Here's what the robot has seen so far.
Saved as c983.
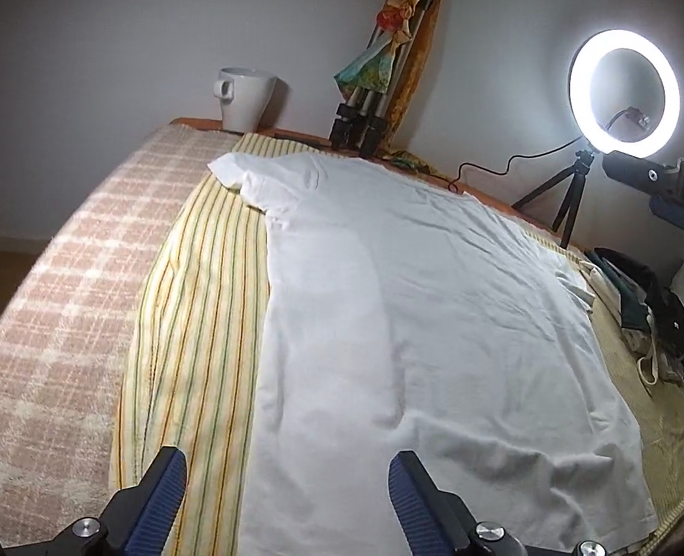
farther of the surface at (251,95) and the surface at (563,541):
surface at (251,95)
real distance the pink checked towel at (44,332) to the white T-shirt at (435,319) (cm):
29
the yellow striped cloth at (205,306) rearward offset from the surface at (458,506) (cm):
16
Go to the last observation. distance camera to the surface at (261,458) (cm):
17
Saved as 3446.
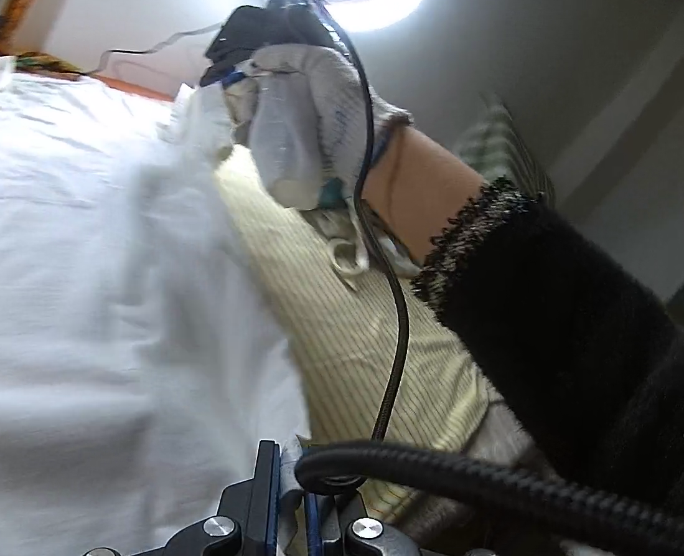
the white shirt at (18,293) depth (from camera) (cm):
13
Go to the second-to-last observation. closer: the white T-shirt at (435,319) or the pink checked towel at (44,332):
pink checked towel
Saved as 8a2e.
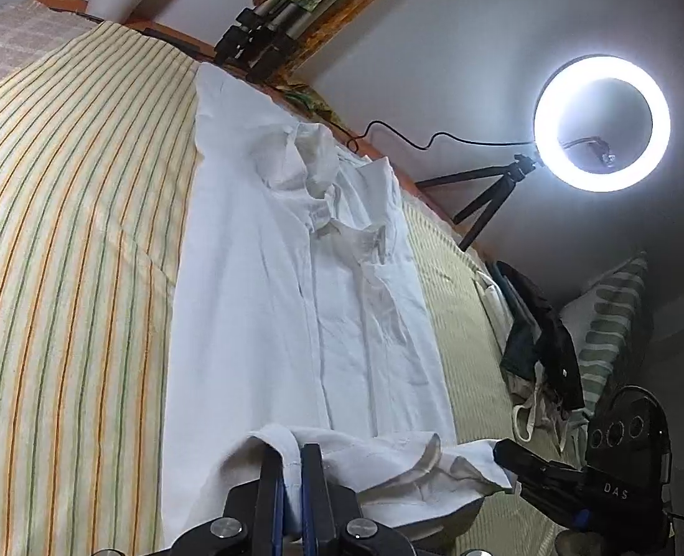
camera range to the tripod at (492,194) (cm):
62
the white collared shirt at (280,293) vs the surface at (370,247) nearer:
white collared shirt at (280,293)
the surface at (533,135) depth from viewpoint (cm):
55
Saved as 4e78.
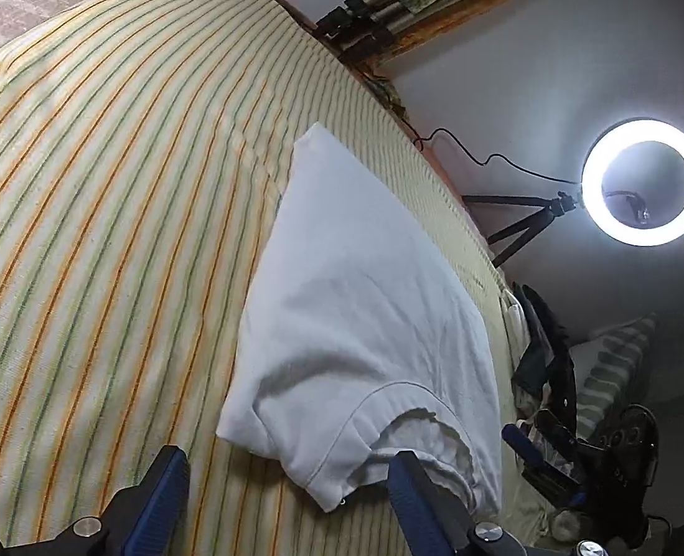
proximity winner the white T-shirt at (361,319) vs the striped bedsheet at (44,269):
striped bedsheet
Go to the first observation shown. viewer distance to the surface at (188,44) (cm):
49
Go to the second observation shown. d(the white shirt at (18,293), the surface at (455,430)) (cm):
31
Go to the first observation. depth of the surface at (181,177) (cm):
38
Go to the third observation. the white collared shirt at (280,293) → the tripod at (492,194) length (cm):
52
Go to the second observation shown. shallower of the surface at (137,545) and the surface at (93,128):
surface at (137,545)
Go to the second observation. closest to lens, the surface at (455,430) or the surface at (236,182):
surface at (455,430)
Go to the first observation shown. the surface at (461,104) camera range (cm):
59
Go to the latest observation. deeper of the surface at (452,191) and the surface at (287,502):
surface at (452,191)
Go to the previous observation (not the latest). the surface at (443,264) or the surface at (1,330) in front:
surface at (1,330)
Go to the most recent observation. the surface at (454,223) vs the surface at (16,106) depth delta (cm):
40
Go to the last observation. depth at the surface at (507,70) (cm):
46
